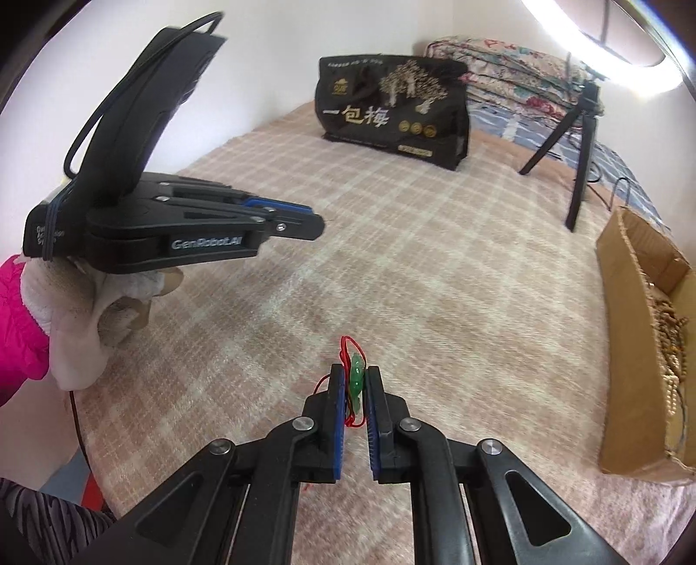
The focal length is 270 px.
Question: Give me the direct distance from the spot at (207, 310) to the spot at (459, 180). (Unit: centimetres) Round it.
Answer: approx. 31 cm

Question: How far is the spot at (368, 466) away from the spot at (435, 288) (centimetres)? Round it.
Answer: approx. 13 cm

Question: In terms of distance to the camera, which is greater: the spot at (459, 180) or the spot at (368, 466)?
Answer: the spot at (459, 180)

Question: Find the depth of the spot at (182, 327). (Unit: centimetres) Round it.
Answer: approx. 18 cm

